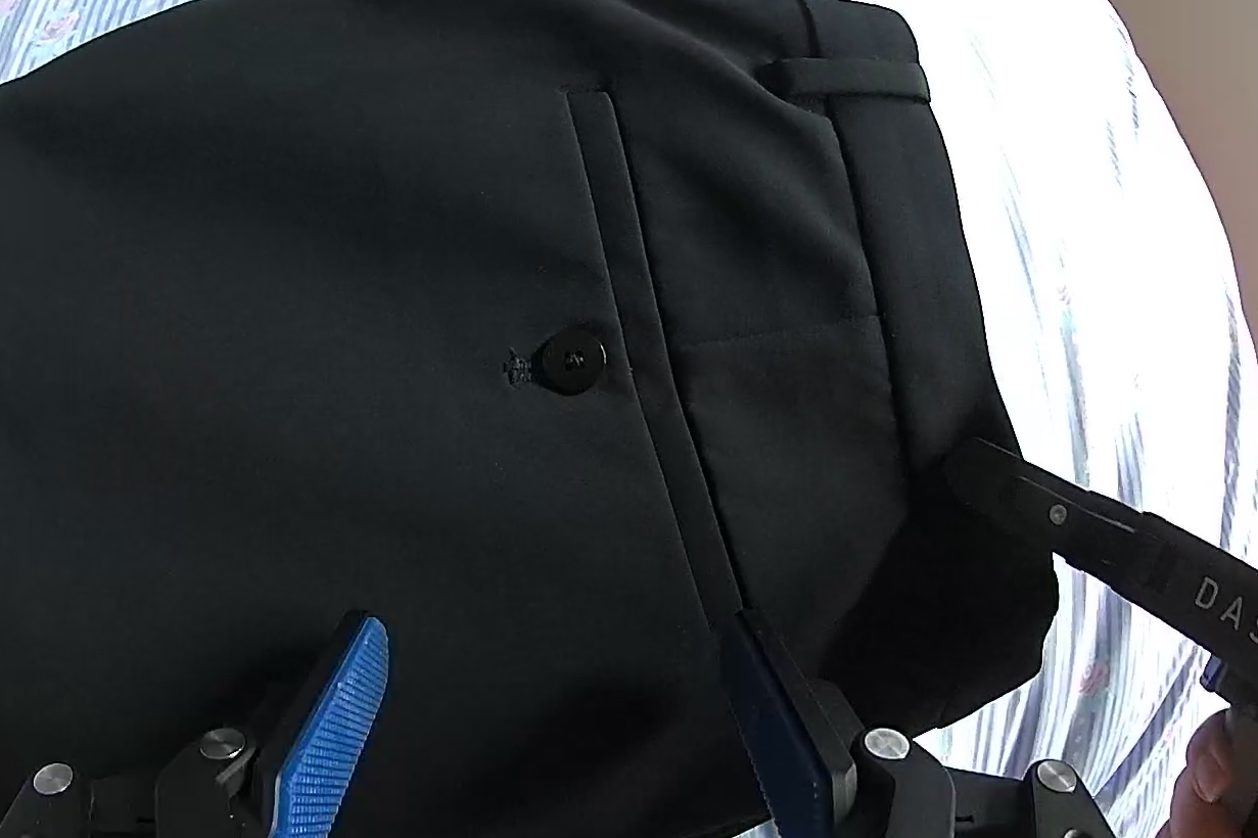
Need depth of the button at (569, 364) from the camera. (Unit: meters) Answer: 0.154 m from the camera.
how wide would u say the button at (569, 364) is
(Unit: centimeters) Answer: 1.8 cm, roughly.
